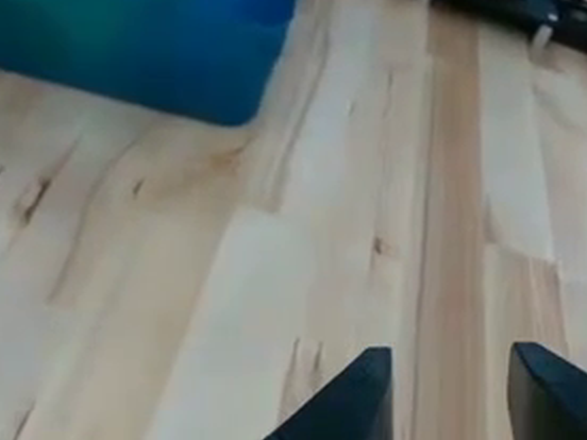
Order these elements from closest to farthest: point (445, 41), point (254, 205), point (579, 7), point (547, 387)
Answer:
1. point (547, 387)
2. point (254, 205)
3. point (445, 41)
4. point (579, 7)

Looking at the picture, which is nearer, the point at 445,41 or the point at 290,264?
the point at 290,264

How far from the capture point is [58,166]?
0.337 m

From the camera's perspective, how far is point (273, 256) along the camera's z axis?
32.5 cm

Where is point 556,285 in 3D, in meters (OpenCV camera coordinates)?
(0.142, 0.035, 0.356)

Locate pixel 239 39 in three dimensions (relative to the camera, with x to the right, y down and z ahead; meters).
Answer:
(-0.025, -0.089, 0.350)

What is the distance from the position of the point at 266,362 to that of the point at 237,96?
0.155 metres

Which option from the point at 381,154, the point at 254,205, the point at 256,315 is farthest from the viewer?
the point at 381,154

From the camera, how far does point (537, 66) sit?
547 mm

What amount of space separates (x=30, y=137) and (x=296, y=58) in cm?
18.3

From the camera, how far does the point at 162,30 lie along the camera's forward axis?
350 millimetres

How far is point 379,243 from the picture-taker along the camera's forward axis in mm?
348

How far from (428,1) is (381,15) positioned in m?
0.067

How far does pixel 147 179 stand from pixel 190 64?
6.5 cm

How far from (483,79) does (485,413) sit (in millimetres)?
297

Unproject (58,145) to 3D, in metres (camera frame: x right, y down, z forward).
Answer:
(-0.110, -0.035, 0.347)

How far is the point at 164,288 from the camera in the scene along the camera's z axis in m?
0.297

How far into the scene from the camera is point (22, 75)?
380 mm

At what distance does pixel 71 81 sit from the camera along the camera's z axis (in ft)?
1.243

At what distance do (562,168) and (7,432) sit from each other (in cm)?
35.9

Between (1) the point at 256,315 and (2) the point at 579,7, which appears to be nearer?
(1) the point at 256,315

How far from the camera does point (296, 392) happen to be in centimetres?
27.3

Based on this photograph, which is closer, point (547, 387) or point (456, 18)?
point (547, 387)
